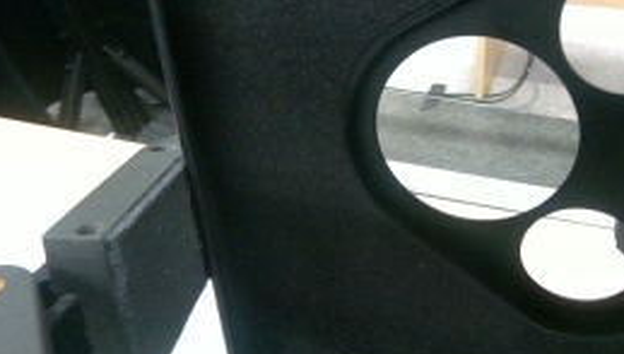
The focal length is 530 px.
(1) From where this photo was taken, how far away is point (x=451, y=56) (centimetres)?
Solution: 176.9 cm
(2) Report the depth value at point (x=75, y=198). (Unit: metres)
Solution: 0.492 m
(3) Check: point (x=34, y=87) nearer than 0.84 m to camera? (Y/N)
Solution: N
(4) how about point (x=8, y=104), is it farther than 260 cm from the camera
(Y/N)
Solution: N
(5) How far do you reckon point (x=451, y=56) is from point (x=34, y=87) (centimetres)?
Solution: 125.7 cm
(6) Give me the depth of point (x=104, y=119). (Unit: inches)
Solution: 66.5 in
